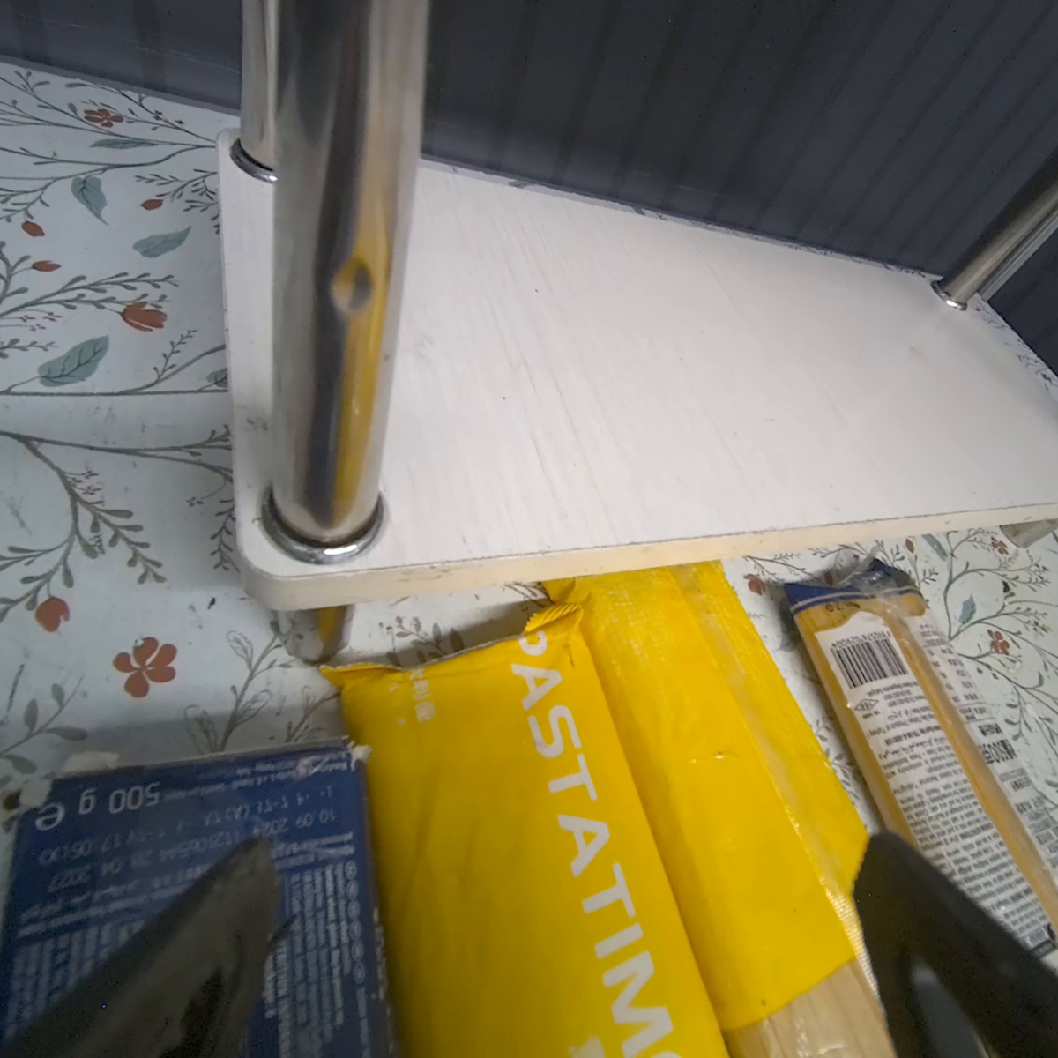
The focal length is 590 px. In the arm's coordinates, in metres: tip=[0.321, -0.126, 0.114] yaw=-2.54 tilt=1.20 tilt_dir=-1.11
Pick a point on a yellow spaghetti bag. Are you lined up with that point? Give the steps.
Yellow spaghetti bag: at (533, 931)
Where the gripper would land if lowered vertically: (465, 935)
Error right in the image ≈ 0.018 m
Error up in the image ≈ 0.001 m
Image right, in the arm's axes = (cos(yaw), sin(yaw)) = (cos(-2.54), sin(-2.54)) = (-0.824, -0.566)
Image up, in the arm's axes = (-sin(yaw), cos(yaw)) = (0.566, -0.824)
Move = error right · image right + error up · image up = 0.018 · (-0.824, -0.566) + 0.001 · (0.566, -0.824) = (-0.014, -0.011) m
New position = tip + move = (0.321, -0.126) + (-0.014, -0.011) = (0.307, -0.137) m
Distance to move = √((-0.014)² + (-0.011)²) = 0.018 m
Lined up (within 0.02 m)? 0.018 < 0.02, so yes
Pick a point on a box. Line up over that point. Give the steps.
Box: at (128, 831)
Where the gripper would land if lowered vertically: (465, 935)
Error right in the image ≈ -0.079 m
Error up in the image ≈ 0.013 m
Image right, in the arm's axes = (cos(yaw), sin(yaw)) = (cos(-2.54), sin(-2.54)) = (-0.824, -0.566)
Image up, in the arm's axes = (-sin(yaw), cos(yaw)) = (0.566, -0.824)
Move = error right · image right + error up · image up = -0.079 · (-0.824, -0.566) + 0.013 · (0.566, -0.824) = (0.072, 0.034) m
New position = tip + move = (0.321, -0.126) + (0.072, 0.034) = (0.393, -0.092) m
Distance to move = √(0.072² + 0.034²) = 0.080 m
Lined up before the move (within 0.02 m)? 0.080 ≥ 0.02, so no
